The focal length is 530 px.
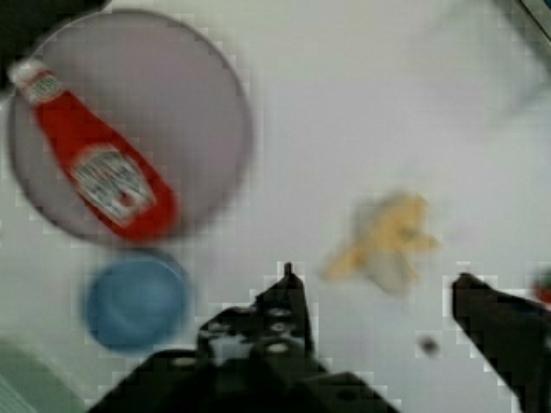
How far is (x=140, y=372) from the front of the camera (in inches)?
4.03

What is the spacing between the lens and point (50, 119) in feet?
1.753

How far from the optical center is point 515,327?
0.138m

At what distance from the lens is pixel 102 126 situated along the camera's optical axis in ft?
1.780

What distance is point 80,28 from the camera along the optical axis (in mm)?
545

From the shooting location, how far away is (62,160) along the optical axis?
0.537m

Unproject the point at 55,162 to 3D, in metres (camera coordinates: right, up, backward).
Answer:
(-0.229, 0.046, -0.557)

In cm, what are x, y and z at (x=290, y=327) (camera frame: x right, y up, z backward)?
(0.3, -2.8, -12.3)

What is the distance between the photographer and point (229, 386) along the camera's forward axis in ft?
0.348

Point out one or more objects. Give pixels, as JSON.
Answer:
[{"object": "peeled banana", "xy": [383, 240]}]

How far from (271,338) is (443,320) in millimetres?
515

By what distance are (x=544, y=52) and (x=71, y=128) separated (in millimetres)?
512

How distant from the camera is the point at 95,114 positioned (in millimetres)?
554

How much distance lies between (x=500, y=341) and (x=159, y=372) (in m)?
0.097
